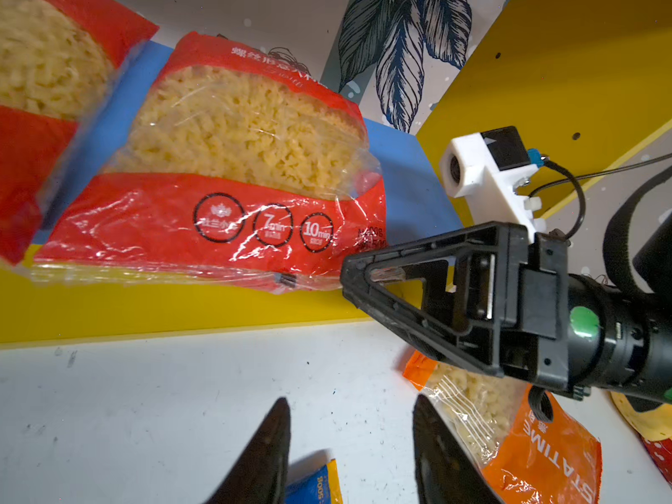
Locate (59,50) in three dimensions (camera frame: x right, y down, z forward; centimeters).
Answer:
(-14.8, -10.2, 15.8)

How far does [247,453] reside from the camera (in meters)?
0.072

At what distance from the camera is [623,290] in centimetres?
14.9

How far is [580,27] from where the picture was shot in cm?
22.4

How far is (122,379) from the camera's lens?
240 millimetres

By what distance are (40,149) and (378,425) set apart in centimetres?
32.9

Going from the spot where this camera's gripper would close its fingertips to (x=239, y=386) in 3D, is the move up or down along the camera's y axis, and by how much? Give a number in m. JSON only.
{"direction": "down", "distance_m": 0.068}

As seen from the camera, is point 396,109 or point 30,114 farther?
point 396,109

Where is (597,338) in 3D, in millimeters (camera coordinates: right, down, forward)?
(131, 40, 136)

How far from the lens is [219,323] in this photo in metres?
0.283

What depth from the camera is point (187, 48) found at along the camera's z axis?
0.196 meters

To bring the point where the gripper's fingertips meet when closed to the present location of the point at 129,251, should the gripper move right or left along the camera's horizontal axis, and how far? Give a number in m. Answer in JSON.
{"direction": "left", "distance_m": 0.093}

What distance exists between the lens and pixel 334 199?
16.9cm

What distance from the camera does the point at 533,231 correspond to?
0.153 m

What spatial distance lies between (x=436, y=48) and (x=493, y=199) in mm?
431

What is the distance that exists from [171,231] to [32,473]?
200 mm

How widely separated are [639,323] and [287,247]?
18.5 centimetres

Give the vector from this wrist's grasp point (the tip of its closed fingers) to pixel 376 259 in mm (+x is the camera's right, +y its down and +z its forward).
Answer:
(16, -45, 49)

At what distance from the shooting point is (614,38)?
20.5 centimetres

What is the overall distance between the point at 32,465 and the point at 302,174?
25.0 cm

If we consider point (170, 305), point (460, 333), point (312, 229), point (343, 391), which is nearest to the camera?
point (460, 333)

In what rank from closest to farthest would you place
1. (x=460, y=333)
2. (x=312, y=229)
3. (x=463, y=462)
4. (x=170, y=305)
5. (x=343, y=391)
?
1. (x=463, y=462)
2. (x=460, y=333)
3. (x=312, y=229)
4. (x=170, y=305)
5. (x=343, y=391)

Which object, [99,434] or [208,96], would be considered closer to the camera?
[208,96]

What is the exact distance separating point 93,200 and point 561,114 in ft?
1.090

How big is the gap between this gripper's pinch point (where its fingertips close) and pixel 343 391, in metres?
0.232

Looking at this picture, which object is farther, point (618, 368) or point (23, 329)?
point (23, 329)

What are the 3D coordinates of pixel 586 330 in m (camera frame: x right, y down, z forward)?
(0.126, 0.037, 0.136)
